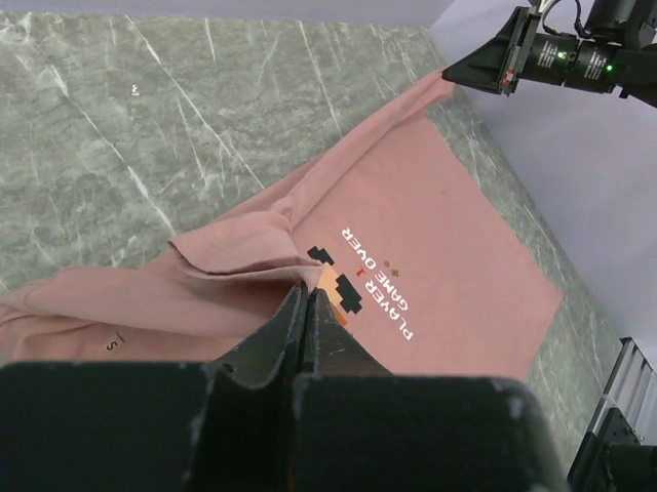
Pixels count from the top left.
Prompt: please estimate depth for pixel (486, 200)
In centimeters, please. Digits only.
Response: 64.5

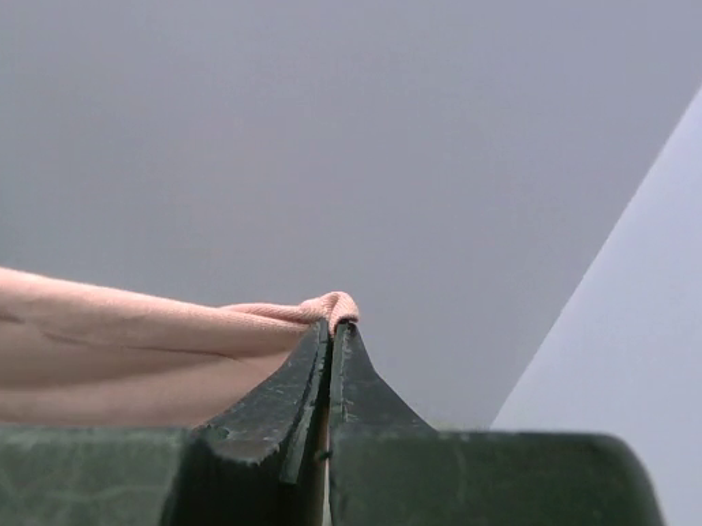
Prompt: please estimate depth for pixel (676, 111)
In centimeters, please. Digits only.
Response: 58.0

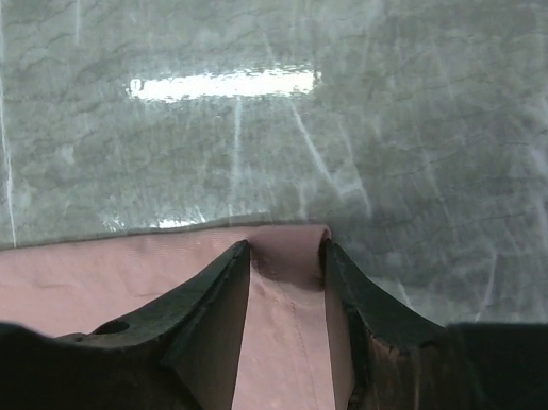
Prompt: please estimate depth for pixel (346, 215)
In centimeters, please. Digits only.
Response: 14.3

